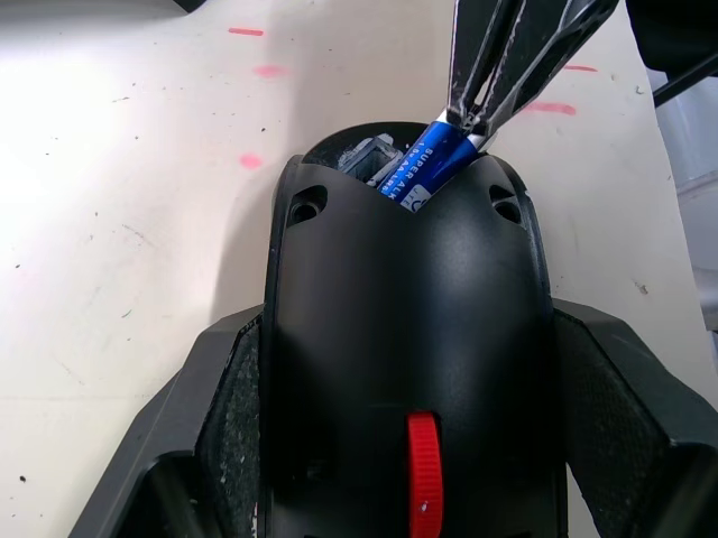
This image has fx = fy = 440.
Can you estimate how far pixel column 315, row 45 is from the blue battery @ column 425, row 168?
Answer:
roughly 8.4 centimetres
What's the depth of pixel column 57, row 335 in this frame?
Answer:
roughly 10.6 centimetres
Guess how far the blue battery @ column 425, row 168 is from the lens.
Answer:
roughly 9.9 centimetres
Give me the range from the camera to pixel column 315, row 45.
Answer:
roughly 15.4 centimetres
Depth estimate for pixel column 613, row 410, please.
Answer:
roughly 6.5 centimetres
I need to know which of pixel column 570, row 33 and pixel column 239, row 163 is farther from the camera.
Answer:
pixel column 239, row 163
